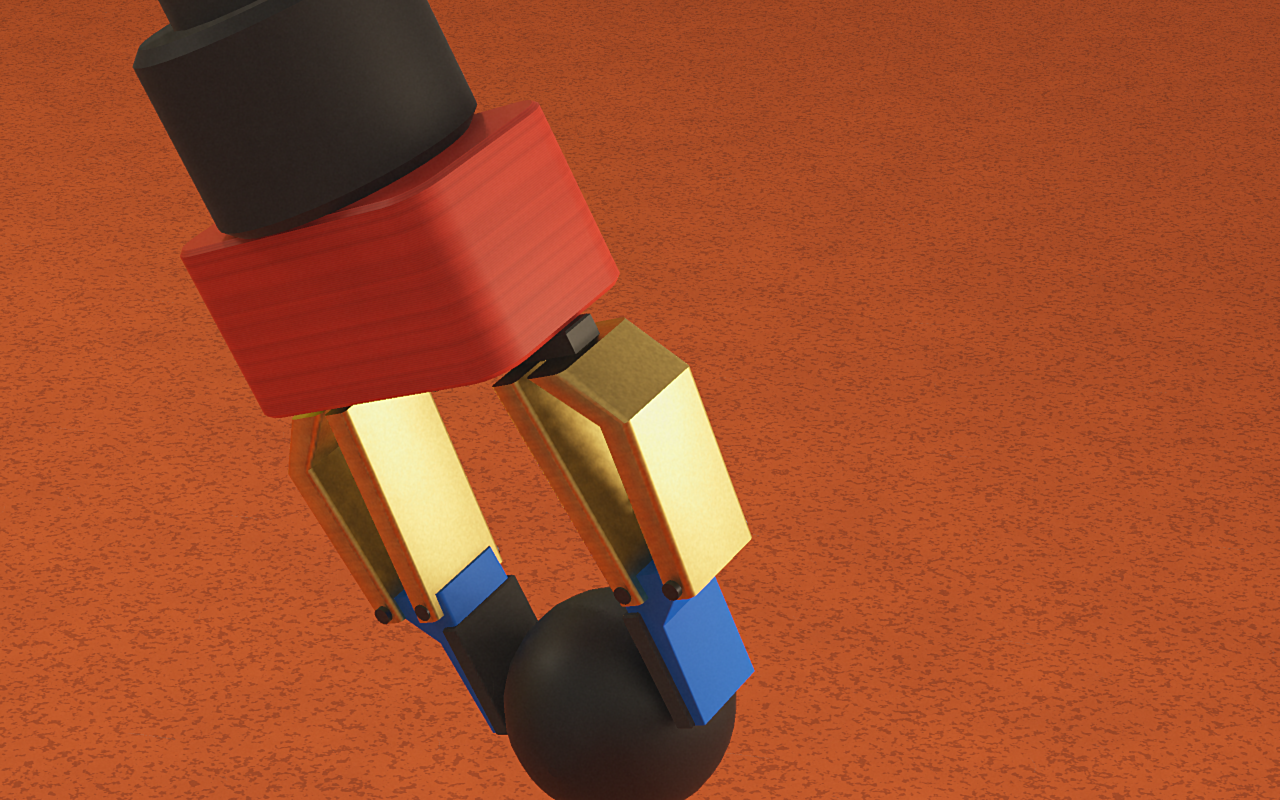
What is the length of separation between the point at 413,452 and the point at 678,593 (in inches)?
3.46

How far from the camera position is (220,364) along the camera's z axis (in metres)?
1.729

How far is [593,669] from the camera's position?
599mm

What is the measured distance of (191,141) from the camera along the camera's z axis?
0.556m

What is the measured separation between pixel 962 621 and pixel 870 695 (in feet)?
0.356

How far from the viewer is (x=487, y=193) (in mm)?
550

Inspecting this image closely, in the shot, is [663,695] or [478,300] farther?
[663,695]

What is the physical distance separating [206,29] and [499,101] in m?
1.998

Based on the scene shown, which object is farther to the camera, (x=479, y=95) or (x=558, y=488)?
(x=479, y=95)

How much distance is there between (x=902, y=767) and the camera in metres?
1.190

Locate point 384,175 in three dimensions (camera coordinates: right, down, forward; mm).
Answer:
(-55, -48, 550)

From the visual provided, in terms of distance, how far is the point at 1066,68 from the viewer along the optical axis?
2747 mm

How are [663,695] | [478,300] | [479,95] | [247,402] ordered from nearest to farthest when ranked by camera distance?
[478,300] < [663,695] < [247,402] < [479,95]

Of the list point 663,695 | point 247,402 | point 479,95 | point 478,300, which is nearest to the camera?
point 478,300

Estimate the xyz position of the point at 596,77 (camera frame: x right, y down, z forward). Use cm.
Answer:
(-4.5, -33.3, 264.6)

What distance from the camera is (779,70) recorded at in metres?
2.701

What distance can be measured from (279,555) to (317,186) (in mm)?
886

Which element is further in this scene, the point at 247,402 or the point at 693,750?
the point at 247,402

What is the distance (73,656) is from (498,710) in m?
0.699

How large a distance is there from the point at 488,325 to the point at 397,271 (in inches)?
0.89

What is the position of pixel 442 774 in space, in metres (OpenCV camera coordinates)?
(-0.091, 0.172, 1.173)

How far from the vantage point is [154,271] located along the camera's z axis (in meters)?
1.936

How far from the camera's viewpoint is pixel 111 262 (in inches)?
77.02
